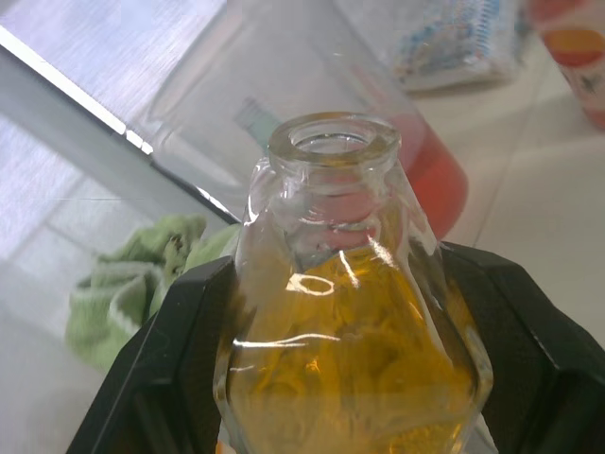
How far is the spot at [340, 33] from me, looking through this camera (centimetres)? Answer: approximately 28.3 cm
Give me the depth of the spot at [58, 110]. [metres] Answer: approximately 0.613 m
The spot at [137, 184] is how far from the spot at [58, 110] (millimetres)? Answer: approximately 170 mm
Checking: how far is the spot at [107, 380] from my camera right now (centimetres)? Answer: approximately 6.1 cm
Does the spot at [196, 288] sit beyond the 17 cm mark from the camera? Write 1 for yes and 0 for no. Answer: 0
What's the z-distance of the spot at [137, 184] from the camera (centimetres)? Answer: approximately 67.3 cm
